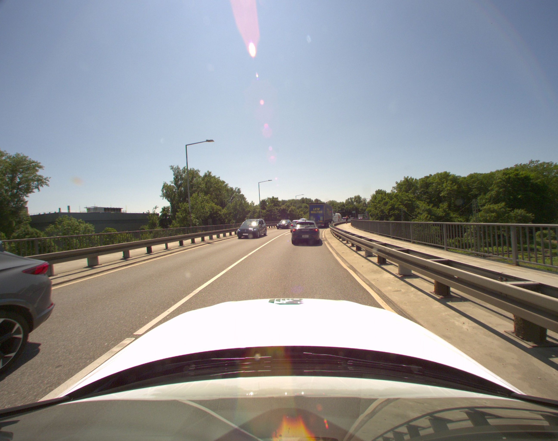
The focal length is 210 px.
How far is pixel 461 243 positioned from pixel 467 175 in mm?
94435

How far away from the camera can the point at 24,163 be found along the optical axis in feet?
222

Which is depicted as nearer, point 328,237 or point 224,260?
point 224,260

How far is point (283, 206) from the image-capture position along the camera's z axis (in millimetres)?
62472

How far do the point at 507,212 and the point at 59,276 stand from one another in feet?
243

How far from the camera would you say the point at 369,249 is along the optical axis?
6.43 meters

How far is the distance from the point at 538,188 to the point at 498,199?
35.7ft

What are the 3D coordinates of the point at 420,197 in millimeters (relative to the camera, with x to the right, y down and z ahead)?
(51706, -7860, 78300)

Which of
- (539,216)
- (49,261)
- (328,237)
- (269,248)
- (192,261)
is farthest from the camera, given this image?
(539,216)

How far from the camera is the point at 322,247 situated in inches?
443

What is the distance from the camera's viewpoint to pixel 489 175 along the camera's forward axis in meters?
68.3

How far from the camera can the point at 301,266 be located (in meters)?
6.81

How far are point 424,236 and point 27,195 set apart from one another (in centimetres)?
11410

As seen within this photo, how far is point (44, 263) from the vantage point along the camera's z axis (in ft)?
8.54

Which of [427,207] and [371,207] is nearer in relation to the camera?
[427,207]

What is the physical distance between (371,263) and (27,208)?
108m

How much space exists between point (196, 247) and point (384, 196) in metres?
73.5

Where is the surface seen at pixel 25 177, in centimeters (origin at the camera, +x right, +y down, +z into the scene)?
(-8564, -1376, 6932)

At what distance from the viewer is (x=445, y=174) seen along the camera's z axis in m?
74.6

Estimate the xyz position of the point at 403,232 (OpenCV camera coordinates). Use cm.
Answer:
(613, 68, 1057)

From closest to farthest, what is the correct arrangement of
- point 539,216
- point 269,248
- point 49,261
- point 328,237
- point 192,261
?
point 49,261 → point 192,261 → point 269,248 → point 328,237 → point 539,216

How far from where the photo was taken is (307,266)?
6.65 metres

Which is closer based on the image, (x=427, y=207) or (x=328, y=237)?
(x=328, y=237)
